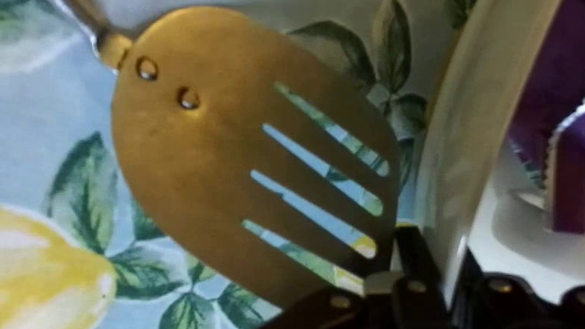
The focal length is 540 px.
the spot at (353, 187) depth from viewpoint (millimeters): 177
estimated depth of the spot at (314, 161) (millimeters): 165
distance from camera to the spot at (155, 70) (millimeters): 131
straight-line distance the spot at (186, 62) to the slotted turner at (202, 164) (millimeters): 26
the slotted turner at (202, 164) z-depth (millimeters): 144
depth order the spot at (284, 272) vs the spot at (167, 181) - farther: spot at (284, 272)
lens-to-spot at (100, 96) distance (millimeters): 125
